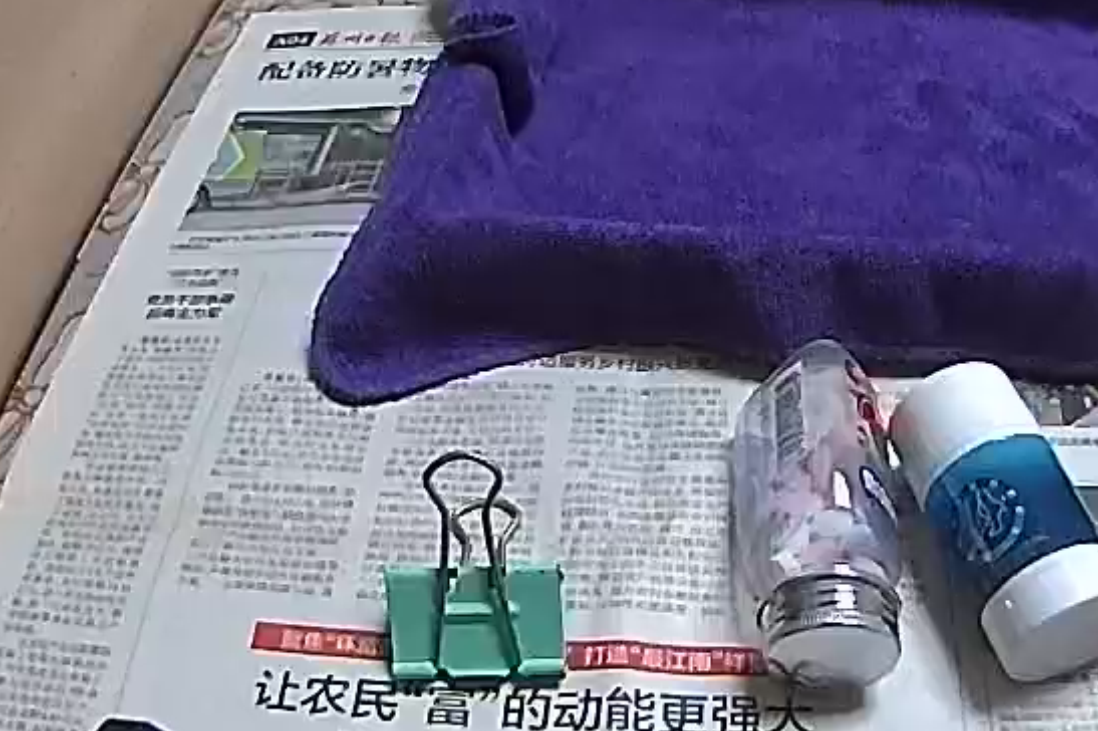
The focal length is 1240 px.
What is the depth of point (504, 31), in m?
0.389
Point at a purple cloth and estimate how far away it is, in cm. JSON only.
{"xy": [697, 133], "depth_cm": 42.2}
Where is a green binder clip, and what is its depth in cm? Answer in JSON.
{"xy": [474, 621], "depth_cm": 27.6}
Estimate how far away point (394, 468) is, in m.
0.321
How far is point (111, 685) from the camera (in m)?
0.270
